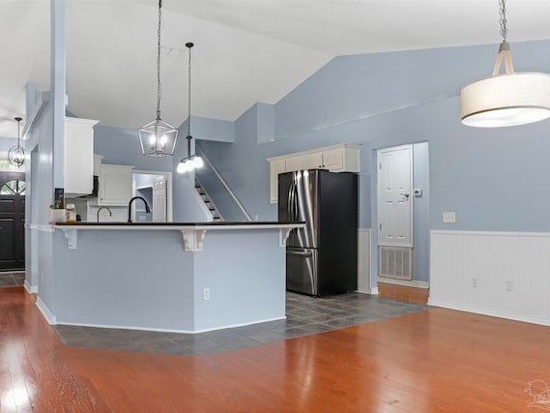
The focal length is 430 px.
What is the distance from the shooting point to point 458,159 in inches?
204

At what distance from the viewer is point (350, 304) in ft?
17.8

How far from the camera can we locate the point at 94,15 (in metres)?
5.45

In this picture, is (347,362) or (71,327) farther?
(71,327)

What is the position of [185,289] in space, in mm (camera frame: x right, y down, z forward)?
(-855, 790, 4048)

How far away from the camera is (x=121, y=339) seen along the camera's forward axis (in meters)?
3.82

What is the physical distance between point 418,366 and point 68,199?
6.54 metres

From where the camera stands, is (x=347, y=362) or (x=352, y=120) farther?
(x=352, y=120)

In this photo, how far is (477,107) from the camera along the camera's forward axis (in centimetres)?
247

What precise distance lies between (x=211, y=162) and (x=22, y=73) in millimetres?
4472

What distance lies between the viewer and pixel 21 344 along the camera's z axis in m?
3.70

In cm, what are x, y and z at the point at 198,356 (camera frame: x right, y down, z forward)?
(-60, 118, 337)

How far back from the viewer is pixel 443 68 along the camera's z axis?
5.54 metres

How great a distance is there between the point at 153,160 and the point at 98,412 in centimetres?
739

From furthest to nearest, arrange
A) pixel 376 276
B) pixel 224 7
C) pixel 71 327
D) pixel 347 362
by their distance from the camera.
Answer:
pixel 376 276
pixel 224 7
pixel 71 327
pixel 347 362

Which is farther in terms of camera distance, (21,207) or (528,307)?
(21,207)

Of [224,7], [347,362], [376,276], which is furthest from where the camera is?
[376,276]

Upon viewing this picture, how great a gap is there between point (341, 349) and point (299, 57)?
499 cm

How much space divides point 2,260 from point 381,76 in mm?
8029

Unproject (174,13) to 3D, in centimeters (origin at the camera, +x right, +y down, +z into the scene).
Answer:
(-132, -254, 560)

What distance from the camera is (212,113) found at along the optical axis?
28.2ft

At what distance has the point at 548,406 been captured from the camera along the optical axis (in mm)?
2499

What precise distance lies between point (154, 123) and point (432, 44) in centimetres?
363
